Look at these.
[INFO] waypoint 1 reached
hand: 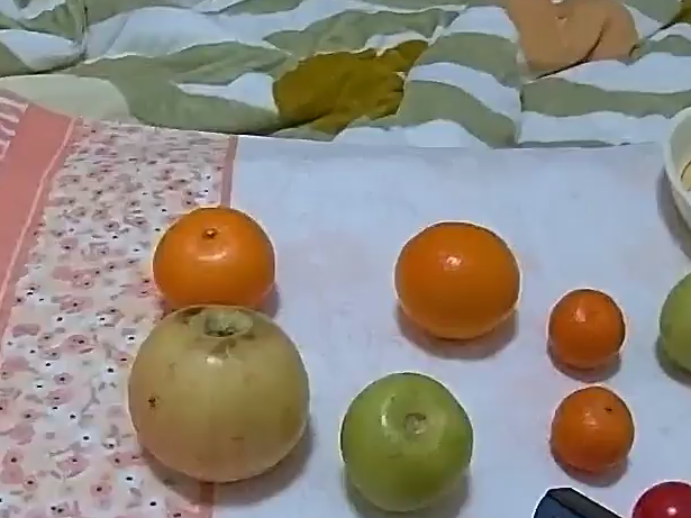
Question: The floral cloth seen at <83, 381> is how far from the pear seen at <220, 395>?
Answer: 100 mm

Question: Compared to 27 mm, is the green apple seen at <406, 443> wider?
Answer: Yes

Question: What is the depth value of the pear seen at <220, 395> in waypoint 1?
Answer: 309 mm

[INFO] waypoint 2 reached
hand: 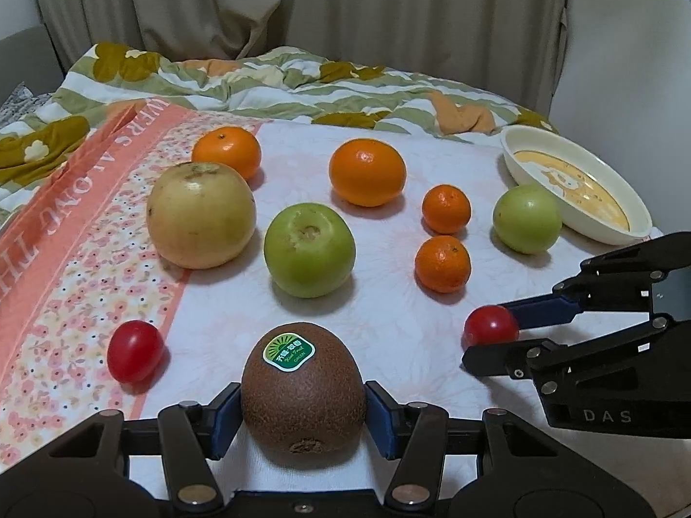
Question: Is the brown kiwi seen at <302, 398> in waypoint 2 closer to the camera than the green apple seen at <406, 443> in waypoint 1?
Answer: Yes

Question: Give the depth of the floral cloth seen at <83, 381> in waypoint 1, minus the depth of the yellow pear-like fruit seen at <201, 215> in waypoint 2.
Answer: 188 mm

